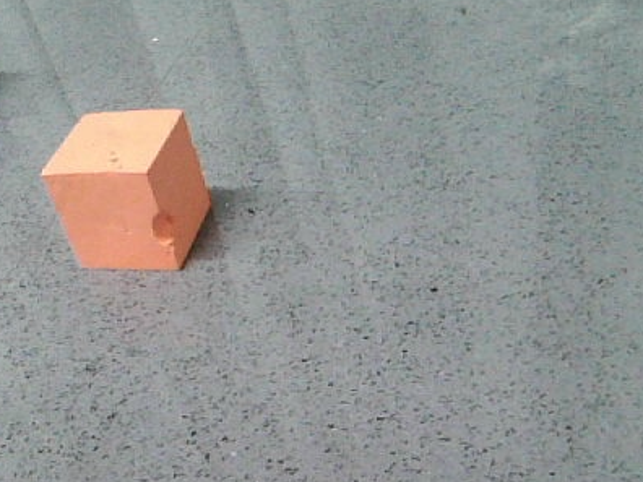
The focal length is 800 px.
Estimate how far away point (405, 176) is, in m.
0.455
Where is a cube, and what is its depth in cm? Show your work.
Location: (129, 192)
Edge pixels: (121, 113), (131, 268)
Size in pixels = √((131 - 121)² + (268 - 113)²) = 155 px
Actual size ≈ 8.3 cm
Depth = focal length · actual size / size in pixels = 800 · 8.3 / 155 = 42.8 cm
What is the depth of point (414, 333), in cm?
36.4
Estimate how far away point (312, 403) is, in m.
0.345
